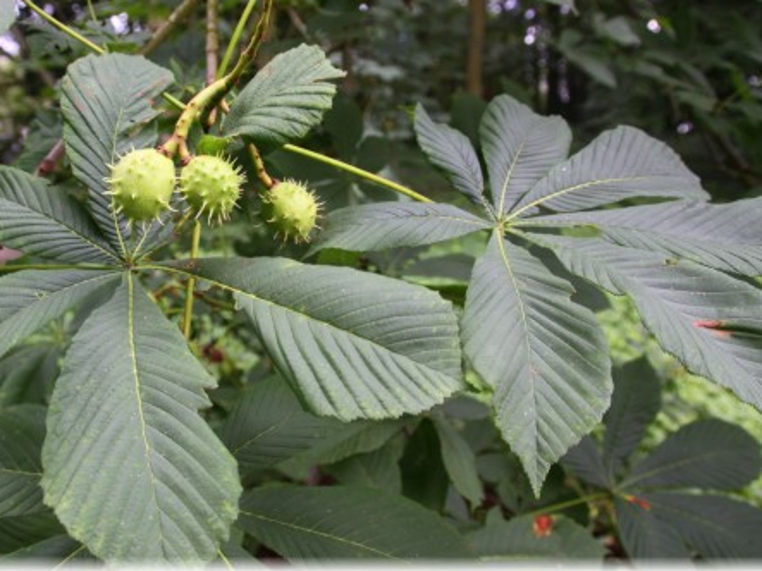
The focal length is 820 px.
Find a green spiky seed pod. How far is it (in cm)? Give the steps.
Pixel: (141, 184)
Endpoints: (128, 217), (155, 150)
Apparent span = sqrt((155 - 128)^2 + (217 - 150)^2) = 72 px
Actual span ≈ 3.6 cm
Distance from the camera = focal length * actual span / apparent span = 820 * 3.6 / 72 = 41.0 cm
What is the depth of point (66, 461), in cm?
35.4
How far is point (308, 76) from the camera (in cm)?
43.5
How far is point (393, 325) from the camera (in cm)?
38.6
